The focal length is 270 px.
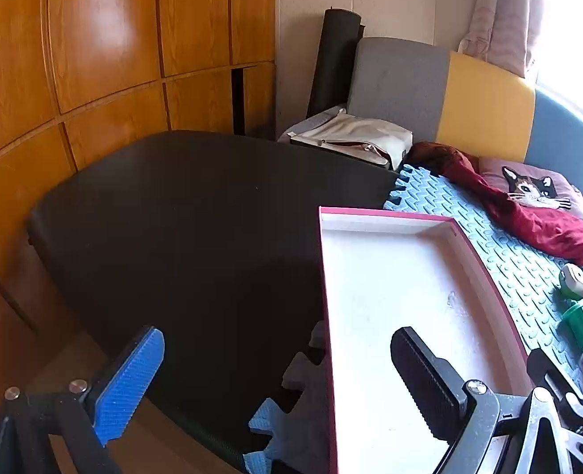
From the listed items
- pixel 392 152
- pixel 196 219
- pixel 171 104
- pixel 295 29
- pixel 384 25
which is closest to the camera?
pixel 196 219

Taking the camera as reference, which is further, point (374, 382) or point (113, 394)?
point (374, 382)

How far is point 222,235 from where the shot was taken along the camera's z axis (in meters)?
0.340

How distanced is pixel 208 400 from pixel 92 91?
2.644 feet

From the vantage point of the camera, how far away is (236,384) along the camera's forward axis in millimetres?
189

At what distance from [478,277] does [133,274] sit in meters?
0.399

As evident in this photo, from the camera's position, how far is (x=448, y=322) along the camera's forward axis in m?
0.224

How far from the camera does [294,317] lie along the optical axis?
0.244 meters

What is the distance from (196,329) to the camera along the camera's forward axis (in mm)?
229

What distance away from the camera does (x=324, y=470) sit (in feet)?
0.434

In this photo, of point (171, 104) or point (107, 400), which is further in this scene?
point (171, 104)

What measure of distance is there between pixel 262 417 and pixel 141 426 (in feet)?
2.462

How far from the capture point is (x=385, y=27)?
0.918 m

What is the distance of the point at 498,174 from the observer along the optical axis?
68.7cm

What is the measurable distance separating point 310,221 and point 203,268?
0.153m

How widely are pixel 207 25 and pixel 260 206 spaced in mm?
904

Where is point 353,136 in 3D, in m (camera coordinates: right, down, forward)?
(0.170, -0.272, 0.687)

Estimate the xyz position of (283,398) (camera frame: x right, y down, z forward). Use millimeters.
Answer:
(-4, 122, 180)

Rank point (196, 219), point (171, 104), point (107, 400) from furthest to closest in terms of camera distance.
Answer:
point (171, 104) → point (196, 219) → point (107, 400)

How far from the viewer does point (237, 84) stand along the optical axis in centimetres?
106.6

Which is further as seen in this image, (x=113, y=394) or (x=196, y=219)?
(x=196, y=219)

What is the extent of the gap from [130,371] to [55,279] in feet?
1.073

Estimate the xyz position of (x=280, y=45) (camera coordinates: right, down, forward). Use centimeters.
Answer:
(-4.5, -103.5, 120.6)
